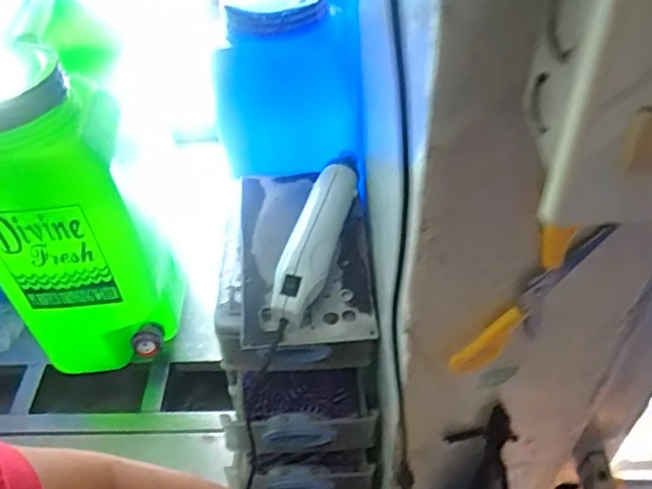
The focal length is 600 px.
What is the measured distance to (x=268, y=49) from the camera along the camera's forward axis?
690 millimetres

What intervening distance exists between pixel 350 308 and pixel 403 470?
6.41 inches

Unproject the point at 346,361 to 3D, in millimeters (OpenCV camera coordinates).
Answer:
(20, 114, 589)

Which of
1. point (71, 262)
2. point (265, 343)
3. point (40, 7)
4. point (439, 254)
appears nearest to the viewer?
point (439, 254)

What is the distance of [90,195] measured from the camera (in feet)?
1.895

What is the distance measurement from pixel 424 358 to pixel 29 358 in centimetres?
65.5

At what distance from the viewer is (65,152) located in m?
0.544

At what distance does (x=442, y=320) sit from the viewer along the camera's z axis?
0.354 m

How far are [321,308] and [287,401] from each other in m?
0.116

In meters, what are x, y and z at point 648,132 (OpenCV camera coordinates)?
(0.097, -0.034, 0.183)

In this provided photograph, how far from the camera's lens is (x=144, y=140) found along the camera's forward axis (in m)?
1.192

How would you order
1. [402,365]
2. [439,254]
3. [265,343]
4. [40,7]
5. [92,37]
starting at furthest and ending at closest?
[92,37], [40,7], [265,343], [402,365], [439,254]

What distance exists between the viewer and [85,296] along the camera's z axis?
0.678 meters

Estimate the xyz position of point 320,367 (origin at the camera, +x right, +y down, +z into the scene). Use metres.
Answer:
(-0.005, 0.123, 0.597)

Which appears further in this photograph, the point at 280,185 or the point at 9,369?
the point at 9,369

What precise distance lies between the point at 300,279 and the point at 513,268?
246 mm

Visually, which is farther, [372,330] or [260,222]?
[260,222]

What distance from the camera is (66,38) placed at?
0.798m

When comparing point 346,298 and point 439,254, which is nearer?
point 439,254

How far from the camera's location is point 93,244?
0.620 meters

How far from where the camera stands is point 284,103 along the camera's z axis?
2.682 ft

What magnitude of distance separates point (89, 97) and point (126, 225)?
0.451ft

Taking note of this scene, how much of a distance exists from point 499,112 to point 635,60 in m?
0.075
